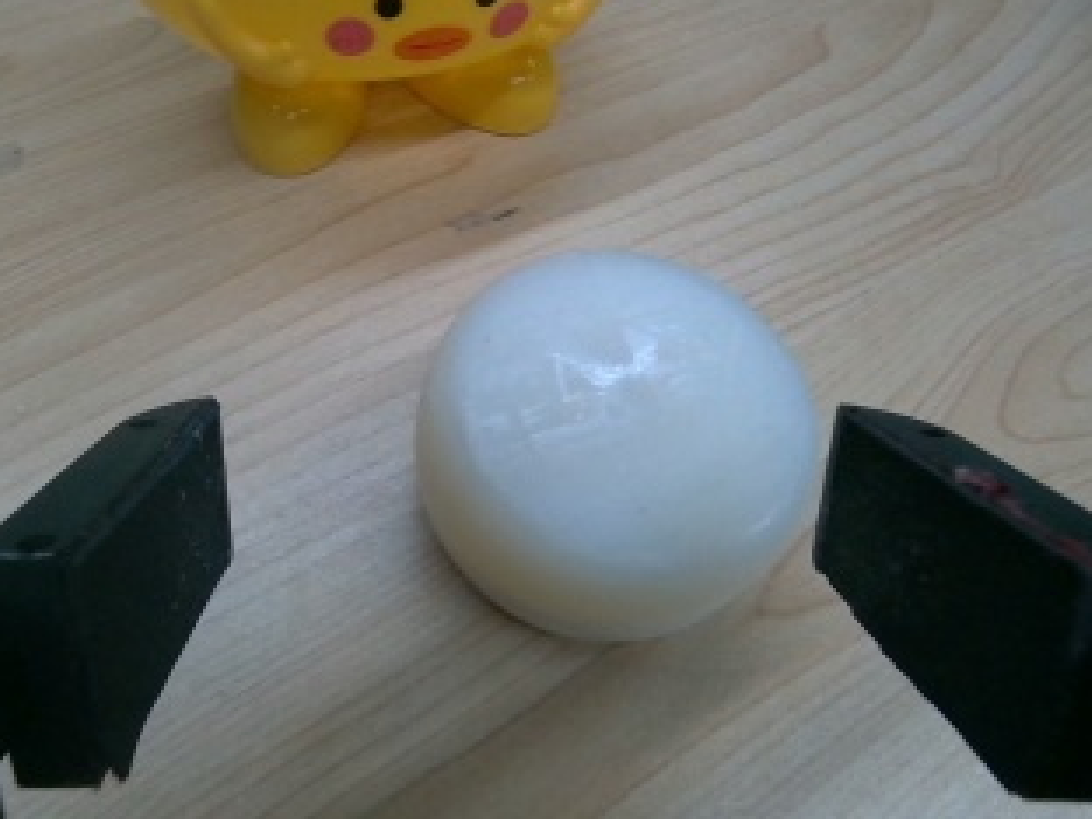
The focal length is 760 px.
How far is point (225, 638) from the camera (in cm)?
13.2
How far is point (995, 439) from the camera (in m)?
0.16
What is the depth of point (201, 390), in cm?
15.7
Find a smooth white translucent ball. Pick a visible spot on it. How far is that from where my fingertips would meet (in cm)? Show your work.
Where the fingertips would meet: pixel (517, 443), depth ≈ 11.2 cm
Smooth white translucent ball: pixel (621, 425), depth ≈ 11.2 cm
Forward = object depth - fingertip depth = 11.2 - 11.2 = 0.0 cm
Right of the fingertips ≈ 1.5 cm
Down from the fingertips ≈ -0.3 cm
Distance = √(forward² + right² + down²) = √(0.0² + 1.5² + (-0.3)²) = 1.5 cm
